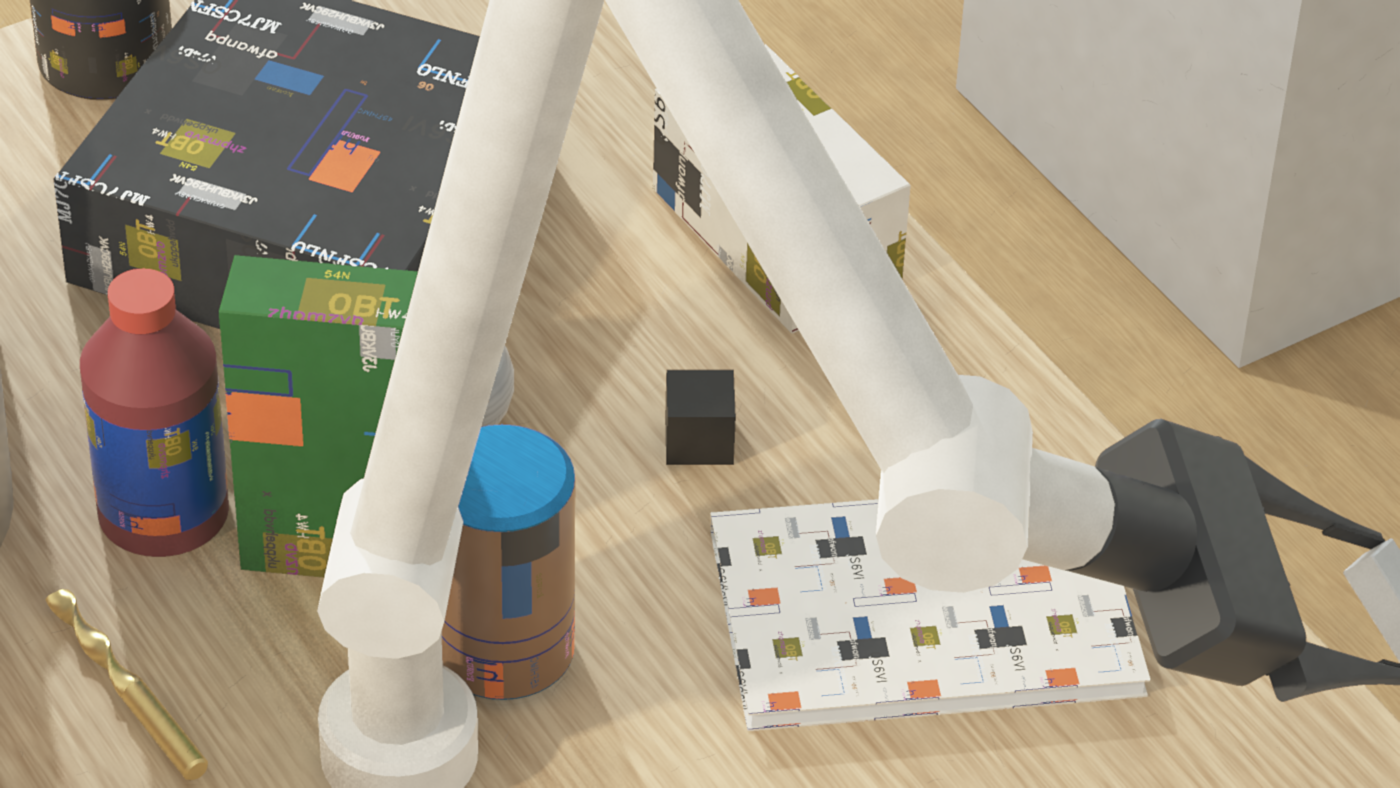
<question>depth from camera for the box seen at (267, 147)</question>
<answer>1.97m</answer>
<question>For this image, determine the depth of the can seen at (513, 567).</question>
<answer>1.74m</answer>
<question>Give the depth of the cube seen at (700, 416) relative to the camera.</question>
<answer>1.90m</answer>
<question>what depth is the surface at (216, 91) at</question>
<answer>2.00m</answer>
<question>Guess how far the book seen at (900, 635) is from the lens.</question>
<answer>1.83m</answer>
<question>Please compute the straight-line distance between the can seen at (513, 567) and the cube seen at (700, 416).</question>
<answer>0.19m</answer>
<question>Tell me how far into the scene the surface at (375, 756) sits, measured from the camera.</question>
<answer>1.74m</answer>
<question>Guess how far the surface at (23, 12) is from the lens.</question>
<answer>3.60m</answer>
